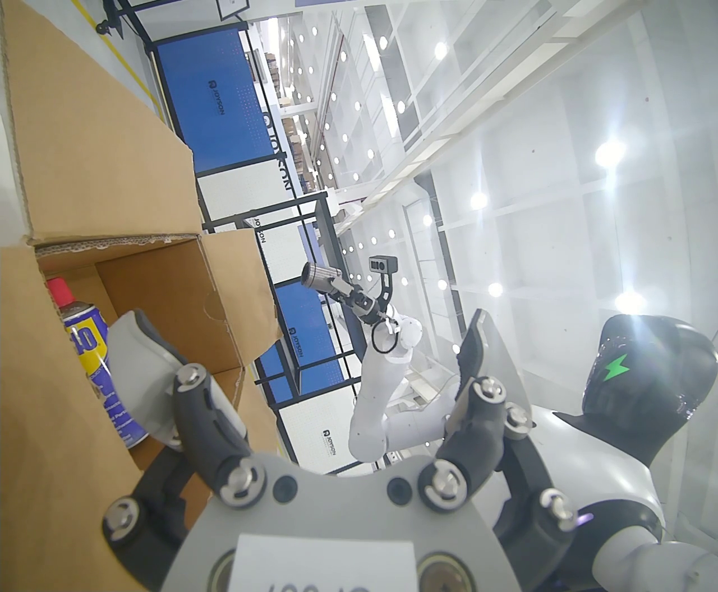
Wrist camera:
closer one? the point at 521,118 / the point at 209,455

the point at 209,455

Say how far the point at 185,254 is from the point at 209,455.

approximately 399 millimeters

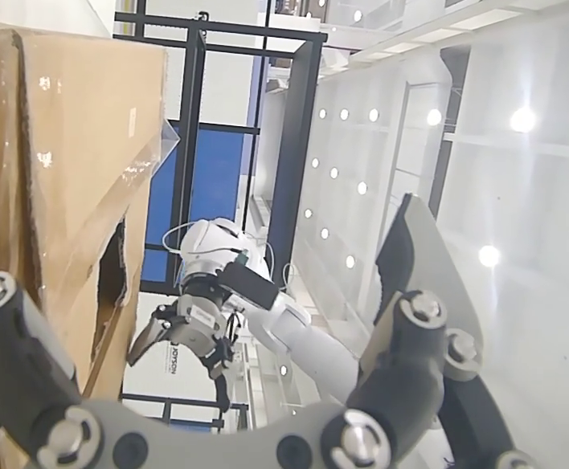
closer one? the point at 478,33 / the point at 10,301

the point at 10,301

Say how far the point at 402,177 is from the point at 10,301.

approximately 6991 millimeters

